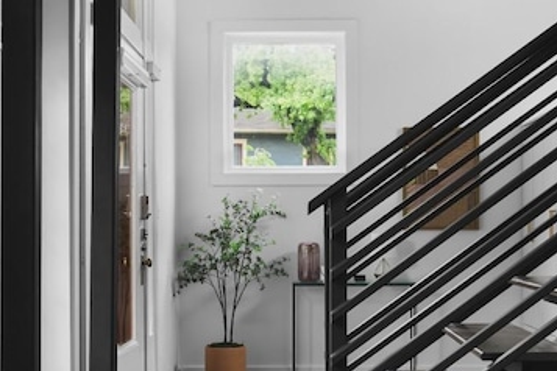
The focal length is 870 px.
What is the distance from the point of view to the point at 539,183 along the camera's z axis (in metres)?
5.84

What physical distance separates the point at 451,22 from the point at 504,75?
3.81 m

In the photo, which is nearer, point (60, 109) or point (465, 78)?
point (60, 109)

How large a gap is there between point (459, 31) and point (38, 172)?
4.63 m

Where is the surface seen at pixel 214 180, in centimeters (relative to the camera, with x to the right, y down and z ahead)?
(-47, -4, 635)

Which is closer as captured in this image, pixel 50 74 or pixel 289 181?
pixel 50 74

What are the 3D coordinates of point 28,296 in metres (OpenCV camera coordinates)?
(-0.64, 0.29, 2.22)

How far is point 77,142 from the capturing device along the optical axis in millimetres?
3291

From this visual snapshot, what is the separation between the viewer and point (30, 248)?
2225 millimetres

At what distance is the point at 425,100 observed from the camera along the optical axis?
6.30 m

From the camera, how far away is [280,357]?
627 centimetres

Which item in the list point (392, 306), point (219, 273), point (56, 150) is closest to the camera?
point (392, 306)

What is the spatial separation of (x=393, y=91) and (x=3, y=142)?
173 inches

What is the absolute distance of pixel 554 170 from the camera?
5.71 metres

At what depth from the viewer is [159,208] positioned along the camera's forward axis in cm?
558

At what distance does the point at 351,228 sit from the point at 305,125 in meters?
0.88

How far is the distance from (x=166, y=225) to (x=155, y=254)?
0.45 meters

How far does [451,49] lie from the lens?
6.31 metres

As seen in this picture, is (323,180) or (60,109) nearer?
(60,109)

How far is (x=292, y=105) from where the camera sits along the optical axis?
6445 millimetres

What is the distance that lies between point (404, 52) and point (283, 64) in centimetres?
90

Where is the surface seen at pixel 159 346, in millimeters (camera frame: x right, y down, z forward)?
(-747, 1018, 5437)

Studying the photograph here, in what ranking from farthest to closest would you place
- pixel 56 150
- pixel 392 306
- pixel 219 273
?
pixel 219 273 > pixel 56 150 > pixel 392 306
